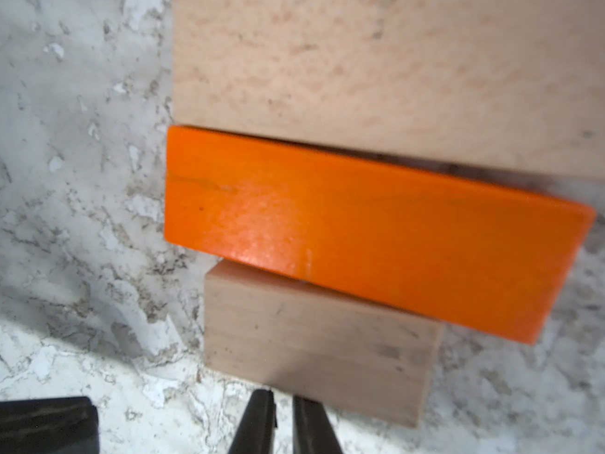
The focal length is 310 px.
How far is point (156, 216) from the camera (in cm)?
9.9
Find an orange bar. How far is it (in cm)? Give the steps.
Location: (371, 235)
Endpoints: (166, 176), (566, 276)
Apparent size = √((566 - 166)² + (276 - 176)²) = 412 px
Real size ≈ 8.7 cm
Distance = focal length · real size / apparent size = 310 · 8.7 / 412 = 6.5 cm
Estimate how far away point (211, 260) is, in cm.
9.7
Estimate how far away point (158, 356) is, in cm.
11.5
